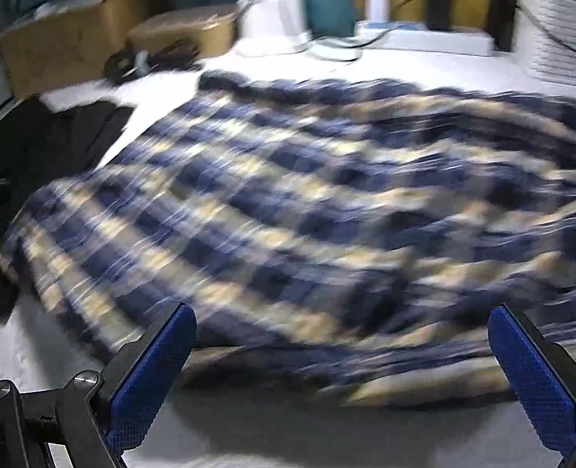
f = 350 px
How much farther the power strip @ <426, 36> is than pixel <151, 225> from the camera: seven inches.
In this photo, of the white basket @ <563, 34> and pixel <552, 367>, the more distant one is the white basket @ <563, 34>.
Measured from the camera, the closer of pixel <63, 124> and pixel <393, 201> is pixel <393, 201>.
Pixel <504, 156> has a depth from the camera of seven inches.
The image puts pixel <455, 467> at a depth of four inches.
